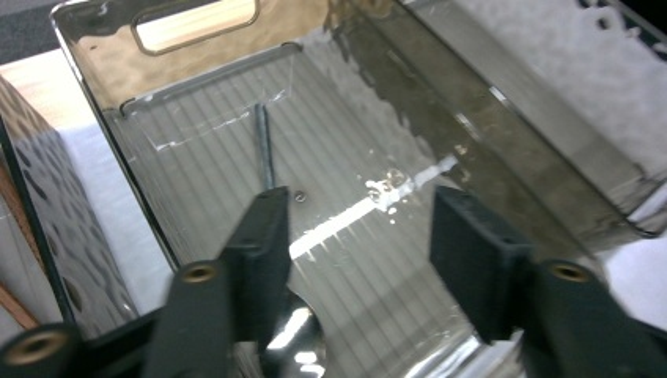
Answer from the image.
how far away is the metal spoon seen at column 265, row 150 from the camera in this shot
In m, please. 0.239m
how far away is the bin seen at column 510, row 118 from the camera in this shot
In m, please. 0.185m
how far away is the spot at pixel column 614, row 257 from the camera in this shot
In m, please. 0.239m
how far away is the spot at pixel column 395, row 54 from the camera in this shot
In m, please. 0.206m
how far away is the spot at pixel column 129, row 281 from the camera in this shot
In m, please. 0.191m
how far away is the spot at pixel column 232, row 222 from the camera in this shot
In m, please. 0.213m
